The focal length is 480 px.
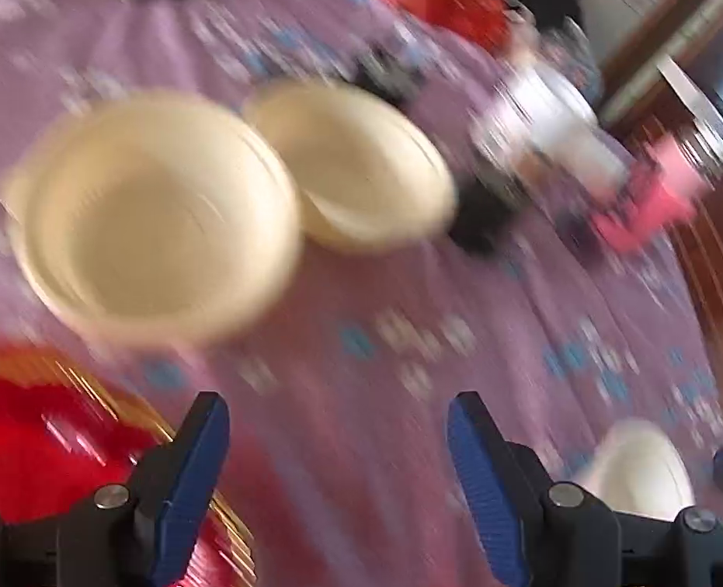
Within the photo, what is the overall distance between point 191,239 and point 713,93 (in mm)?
1641

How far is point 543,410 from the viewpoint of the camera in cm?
33.7

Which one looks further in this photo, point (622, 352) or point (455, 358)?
point (622, 352)

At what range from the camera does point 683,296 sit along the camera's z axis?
54.4 cm

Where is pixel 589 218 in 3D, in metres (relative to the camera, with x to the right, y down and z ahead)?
(0.274, -0.087, 0.521)

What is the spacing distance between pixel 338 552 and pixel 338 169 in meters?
0.262

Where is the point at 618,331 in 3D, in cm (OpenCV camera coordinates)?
(26.4, 4.0, 43.9)

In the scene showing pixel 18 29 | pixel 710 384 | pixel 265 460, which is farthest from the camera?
pixel 710 384

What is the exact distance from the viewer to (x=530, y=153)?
334 millimetres

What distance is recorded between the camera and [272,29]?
1.383 feet

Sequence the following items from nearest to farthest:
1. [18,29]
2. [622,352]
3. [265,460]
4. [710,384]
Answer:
[265,460] < [18,29] < [622,352] < [710,384]

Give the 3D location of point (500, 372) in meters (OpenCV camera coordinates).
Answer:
(0.102, 0.058, 0.335)

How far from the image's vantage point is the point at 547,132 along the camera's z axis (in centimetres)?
41.3

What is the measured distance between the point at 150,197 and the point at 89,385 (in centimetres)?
15.4

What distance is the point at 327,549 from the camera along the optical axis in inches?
8.72

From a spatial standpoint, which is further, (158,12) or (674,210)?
(674,210)

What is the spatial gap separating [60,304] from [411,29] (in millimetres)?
517

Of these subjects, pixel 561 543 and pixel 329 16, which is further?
pixel 329 16

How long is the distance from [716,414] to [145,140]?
0.642 meters

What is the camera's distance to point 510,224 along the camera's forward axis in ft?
1.187

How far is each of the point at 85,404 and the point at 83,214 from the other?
0.137 m

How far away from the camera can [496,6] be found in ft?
3.267

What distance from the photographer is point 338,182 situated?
1.138 feet
